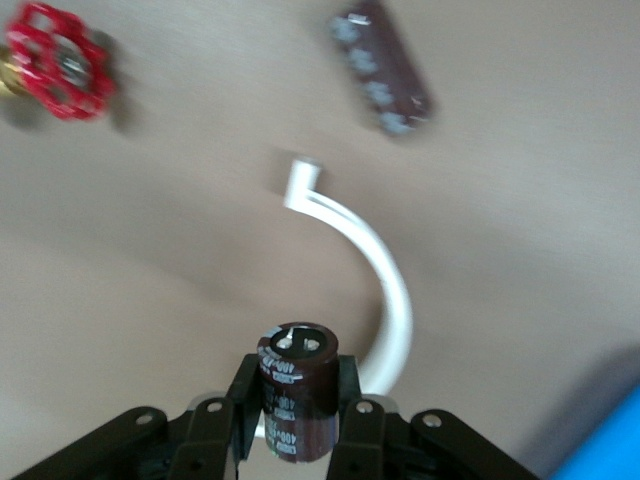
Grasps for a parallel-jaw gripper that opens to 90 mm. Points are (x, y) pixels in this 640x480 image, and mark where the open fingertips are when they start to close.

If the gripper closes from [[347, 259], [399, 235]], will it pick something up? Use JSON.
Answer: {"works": true}

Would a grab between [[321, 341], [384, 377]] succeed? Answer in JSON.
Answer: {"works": false, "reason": "off_balance"}

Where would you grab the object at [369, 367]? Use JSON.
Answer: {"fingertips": [[358, 272], [409, 255]]}

